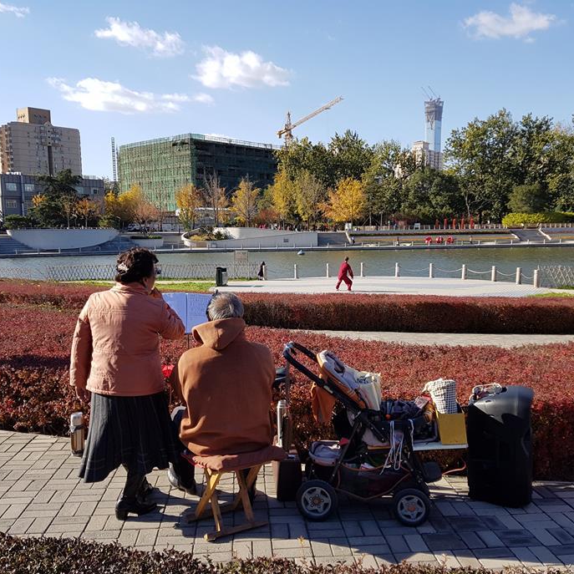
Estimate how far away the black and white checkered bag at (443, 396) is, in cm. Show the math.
Opposite edges: (422, 391), (456, 391)
Actual size ≈ 23.8 cm
Size in the image = 456 − 422 = 34 px
Focal length ≈ 550 px
Distance from the camera = focal length × actual size ÷ size in the image = 550 × 23.8 ÷ 34 = 385.0 cm
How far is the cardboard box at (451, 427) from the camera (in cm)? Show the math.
Opposite edges: (460, 411), (460, 447)
Actual size ≈ 25.3 cm
Size in the image = 447 − 411 = 36 px
Distance from the camera = focal length × actual size ÷ size in the image = 550 × 25.3 ÷ 36 = 386.5 cm
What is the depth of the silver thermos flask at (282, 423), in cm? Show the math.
Opposite edges: (282, 399), (282, 447)
Actual size ≈ 34.3 cm
Size in the image = 447 − 399 = 48 px
Distance from the camera = focal length × actual size ÷ size in the image = 550 × 34.3 ÷ 48 = 393.0 cm
